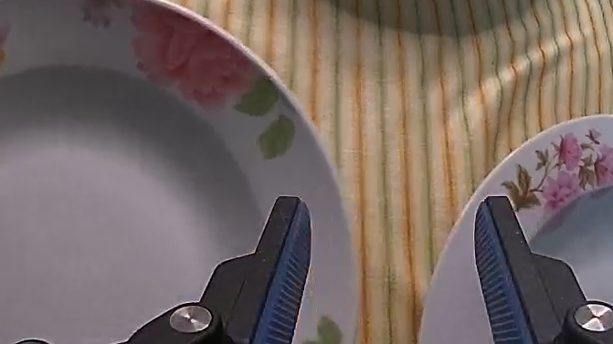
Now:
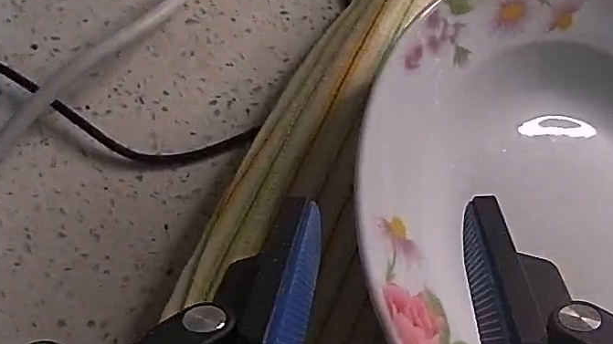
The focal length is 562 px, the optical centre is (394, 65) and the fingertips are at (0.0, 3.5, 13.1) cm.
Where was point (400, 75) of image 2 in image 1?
out of view
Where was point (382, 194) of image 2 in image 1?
out of view
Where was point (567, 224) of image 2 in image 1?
[76, 277]
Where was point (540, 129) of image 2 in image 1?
[25, 176]
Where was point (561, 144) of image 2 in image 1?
[52, 184]
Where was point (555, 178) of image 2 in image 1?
[52, 227]
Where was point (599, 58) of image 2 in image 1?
[58, 75]
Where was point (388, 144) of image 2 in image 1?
out of view
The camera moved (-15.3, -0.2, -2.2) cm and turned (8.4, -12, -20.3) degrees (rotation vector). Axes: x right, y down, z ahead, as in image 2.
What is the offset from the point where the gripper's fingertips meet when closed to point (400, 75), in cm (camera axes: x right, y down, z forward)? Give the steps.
Match in image 1: out of view, so can't triangulate
Depth: about 15.6 cm
Right of the camera = (x - centre x) * depth / focal length = (400 - 394) * 15.6 / 562 = 0.2 cm
Down from the camera = (y - centre y) * depth / focal length = (75 - 65) * 15.6 / 562 = 0.3 cm
From the fingertips = (right, down, depth) - fingertips = (0.2, 0.3, 15.6) - (0.0, 3.5, 13.1) = (0.2, -3.2, 2.5) cm
Would the fingertips close on that exact spot? no
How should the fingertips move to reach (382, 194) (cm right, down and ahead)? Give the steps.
Match in image 1: out of view, so can't triangulate
Depth: about 14.1 cm
Right of the camera = (x - centre x) * depth / focal length = (382 - 394) * 14.1 / 562 = -0.3 cm
Down from the camera = (y - centre y) * depth / focal length = (194 - 65) * 14.1 / 562 = 3.2 cm
From the fingertips = (right, down, depth) - fingertips = (-0.3, 3.2, 14.1) - (0.0, 3.5, 13.1) = (-0.3, -0.3, 1.0) cm
Would the fingertips close on that exact spot? maybe
